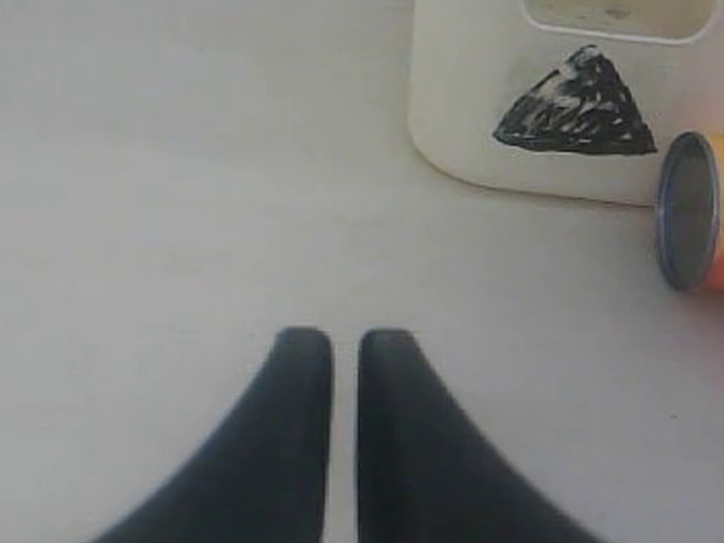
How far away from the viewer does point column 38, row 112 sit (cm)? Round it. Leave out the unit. 52
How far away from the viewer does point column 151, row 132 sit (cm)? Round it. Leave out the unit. 52
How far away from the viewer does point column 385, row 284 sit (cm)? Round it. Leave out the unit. 44
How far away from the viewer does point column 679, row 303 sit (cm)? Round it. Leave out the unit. 44
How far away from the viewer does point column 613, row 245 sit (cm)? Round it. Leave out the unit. 47
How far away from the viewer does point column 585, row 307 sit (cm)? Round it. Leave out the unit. 44
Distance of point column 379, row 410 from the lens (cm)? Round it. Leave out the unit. 10
